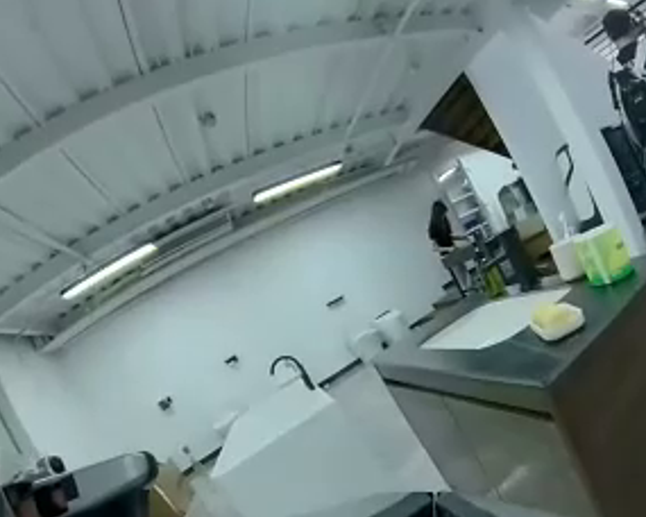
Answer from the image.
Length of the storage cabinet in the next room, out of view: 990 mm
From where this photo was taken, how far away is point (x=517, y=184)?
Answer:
430 cm
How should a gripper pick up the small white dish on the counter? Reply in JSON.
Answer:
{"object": "small white dish", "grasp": "hold opposite sides of the rim", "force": "gentle", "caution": "keep it level so the yellow item on it doesn't slide off"}
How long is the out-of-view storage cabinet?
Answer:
990 mm
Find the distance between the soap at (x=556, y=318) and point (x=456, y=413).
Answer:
35 cm
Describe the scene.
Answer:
A tilted view shows a large white room with a ribbed ceiling and two lit strip lights. On the right, a dark countertop holds a white sheet, a small dish with something yellow on it, and a green and clear container. A person with long dark hair stands in the background near some shelves.
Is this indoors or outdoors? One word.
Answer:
Indoors
